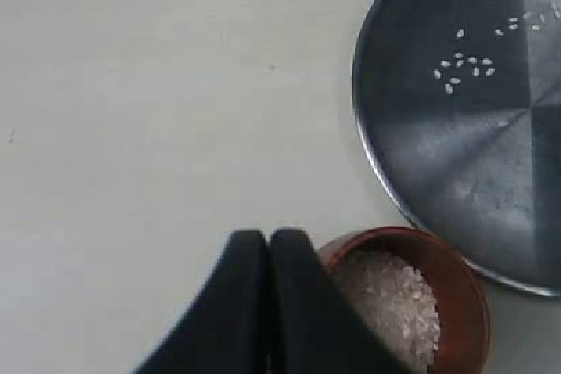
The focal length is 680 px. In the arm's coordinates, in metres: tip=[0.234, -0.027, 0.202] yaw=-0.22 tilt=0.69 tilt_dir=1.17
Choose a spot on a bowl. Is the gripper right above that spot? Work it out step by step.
Bowl: at (463, 312)
Spot straight below the gripper: (199, 309)
Offset right in the picture ≈ 0.104 m
Offset up in the picture ≈ -0.001 m
Picture right, in the arm's axes = (cos(yaw), sin(yaw)) = (cos(-0.22), sin(-0.22)) = (0.976, -0.218)
Picture up, in the arm's axes = (-sin(yaw), cos(yaw)) = (0.218, 0.976)
Move = offset right × picture right + offset up × picture up = 0.104 × (0.976, -0.218) + (-0.001) × (0.218, 0.976) = (0.101, -0.024) m
New position = tip + move = (0.234, -0.027) + (0.101, -0.024) = (0.335, -0.051) m
Distance to move = √(0.101² + (-0.024)²) = 0.104 m
Lined up (within 0.02 m)? 0.104 ≥ 0.02, so no
